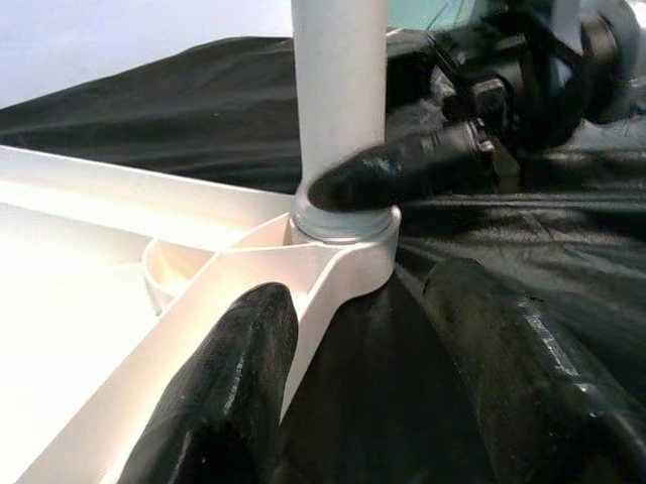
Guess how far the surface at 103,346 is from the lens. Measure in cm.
17.3 centimeters, roughly.

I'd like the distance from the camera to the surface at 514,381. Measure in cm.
6.5 centimeters, roughly.

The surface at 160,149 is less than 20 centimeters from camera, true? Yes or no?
No

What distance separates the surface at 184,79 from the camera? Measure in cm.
Maybe 45.5 centimeters.

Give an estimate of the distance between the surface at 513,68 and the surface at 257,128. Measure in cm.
They're about 22.2 centimeters apart.

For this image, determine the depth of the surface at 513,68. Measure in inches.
That's 6.4 inches.

